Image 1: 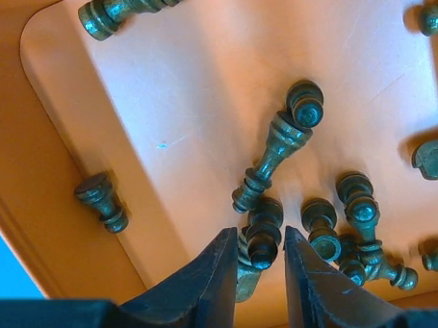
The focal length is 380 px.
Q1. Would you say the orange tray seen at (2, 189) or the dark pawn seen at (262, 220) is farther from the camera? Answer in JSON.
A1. {"value": "dark pawn"}

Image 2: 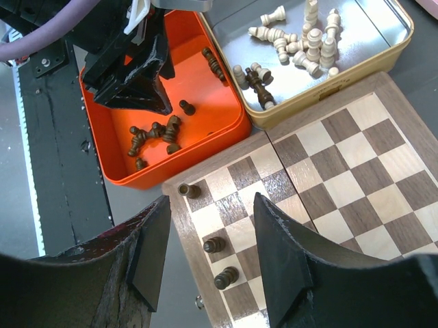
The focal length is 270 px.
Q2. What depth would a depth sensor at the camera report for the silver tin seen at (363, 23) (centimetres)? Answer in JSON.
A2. {"value_cm": 32.3}

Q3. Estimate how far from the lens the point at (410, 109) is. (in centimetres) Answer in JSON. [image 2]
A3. {"value_cm": 27.3}

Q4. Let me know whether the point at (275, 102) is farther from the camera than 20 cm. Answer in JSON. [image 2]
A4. {"value": true}

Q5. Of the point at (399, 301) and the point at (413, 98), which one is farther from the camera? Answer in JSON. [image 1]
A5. {"value": "point at (399, 301)"}

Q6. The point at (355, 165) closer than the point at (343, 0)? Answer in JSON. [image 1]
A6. {"value": false}

